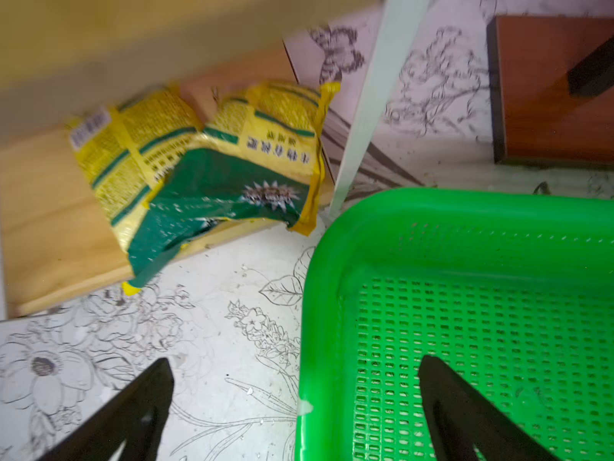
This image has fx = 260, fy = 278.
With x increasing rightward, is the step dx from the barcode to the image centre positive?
Yes.
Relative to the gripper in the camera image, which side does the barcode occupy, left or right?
Left.
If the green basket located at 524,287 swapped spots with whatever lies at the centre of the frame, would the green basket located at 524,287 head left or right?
Left.
